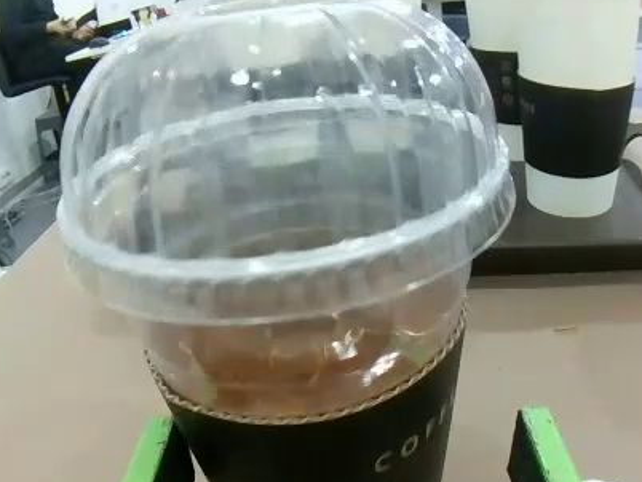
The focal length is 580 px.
Has the spot at [249, 99] got more than 10 centimetres of space between it and the camera? No.
Has the spot at [11, 299] got more than 30 centimetres of space between it and the camera? Yes.
Has the spot at [406, 189] got more than 5.5 centimetres of space between it and the camera? Yes.
Has the spot at [138, 460] got more than 8.5 centimetres of space between it and the camera? Yes.
Has the spot at [291, 284] got more than 3 centimetres of space between it and the camera? Yes.
Has the spot at [269, 160] got more than 3 centimetres of space between it and the camera? Yes.
What's the z-distance of the spot at [221, 241] from the camera? Around 7.7 centimetres.
How far is the spot at [249, 99] located from the spot at [291, 284]? Around 2.6 centimetres.
